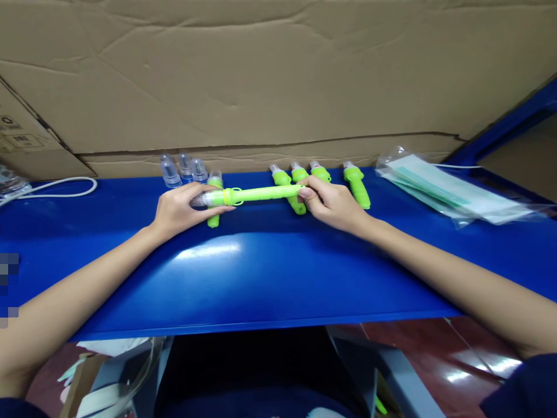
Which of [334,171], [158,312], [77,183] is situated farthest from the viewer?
[334,171]

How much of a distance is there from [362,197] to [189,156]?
0.373 m

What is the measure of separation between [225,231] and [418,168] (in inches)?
17.74

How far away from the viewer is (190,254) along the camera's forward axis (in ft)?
0.865

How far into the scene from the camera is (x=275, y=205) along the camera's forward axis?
373mm

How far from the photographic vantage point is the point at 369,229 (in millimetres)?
275

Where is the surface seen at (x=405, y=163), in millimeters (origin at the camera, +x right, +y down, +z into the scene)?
(272, -135, 503)

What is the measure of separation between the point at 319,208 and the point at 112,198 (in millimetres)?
456

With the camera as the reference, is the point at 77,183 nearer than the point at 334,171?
Yes

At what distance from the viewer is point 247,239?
302mm

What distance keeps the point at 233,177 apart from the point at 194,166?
107mm

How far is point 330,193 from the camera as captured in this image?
0.271 metres

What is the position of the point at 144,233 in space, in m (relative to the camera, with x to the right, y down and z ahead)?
(-0.191, 0.046, 0.227)

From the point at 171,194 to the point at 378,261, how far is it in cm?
32.8

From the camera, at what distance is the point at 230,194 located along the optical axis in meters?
0.263

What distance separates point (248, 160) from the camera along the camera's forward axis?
0.436 m

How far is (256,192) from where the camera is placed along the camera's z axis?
27.1 centimetres

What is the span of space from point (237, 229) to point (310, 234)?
0.404 ft

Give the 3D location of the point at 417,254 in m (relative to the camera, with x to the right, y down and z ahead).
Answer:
(0.157, 0.072, 0.268)

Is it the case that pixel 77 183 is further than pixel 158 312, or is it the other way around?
pixel 77 183

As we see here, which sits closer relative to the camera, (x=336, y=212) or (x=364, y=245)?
(x=336, y=212)

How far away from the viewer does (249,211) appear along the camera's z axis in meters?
0.350

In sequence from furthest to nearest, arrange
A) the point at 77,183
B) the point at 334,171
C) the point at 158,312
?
the point at 334,171
the point at 77,183
the point at 158,312
